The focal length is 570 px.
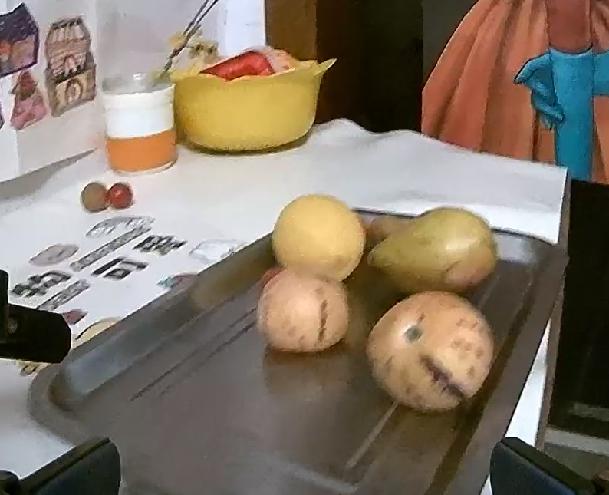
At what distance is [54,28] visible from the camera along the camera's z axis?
1.727 feet

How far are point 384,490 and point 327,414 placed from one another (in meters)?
0.053

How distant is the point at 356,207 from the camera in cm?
50.7

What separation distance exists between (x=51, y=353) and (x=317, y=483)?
4.29 inches

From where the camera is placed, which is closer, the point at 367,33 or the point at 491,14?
the point at 491,14

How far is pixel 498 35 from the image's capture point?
869mm

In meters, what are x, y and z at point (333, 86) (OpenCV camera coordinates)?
(0.044, -0.248, 0.859)

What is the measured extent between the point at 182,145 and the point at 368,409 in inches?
21.97

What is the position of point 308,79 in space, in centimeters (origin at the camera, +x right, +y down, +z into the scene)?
(0.5, -19.5, 64.7)

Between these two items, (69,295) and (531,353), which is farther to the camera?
(69,295)

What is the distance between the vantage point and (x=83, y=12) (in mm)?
564

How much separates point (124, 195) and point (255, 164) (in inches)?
6.89

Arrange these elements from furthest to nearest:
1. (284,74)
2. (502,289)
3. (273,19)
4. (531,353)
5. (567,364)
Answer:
(567,364)
(273,19)
(284,74)
(502,289)
(531,353)

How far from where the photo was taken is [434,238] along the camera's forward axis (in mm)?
317

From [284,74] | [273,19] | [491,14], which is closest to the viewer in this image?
[284,74]

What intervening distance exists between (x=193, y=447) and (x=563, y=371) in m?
1.016

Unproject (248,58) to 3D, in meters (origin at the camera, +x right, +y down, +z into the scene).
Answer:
(-0.064, -0.219, 0.638)

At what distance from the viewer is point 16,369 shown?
27.7 centimetres

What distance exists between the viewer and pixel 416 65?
944 mm

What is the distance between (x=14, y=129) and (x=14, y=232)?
10.9cm

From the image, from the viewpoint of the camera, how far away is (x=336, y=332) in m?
0.284

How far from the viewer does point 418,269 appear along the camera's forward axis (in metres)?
0.319

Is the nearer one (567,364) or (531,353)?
(531,353)
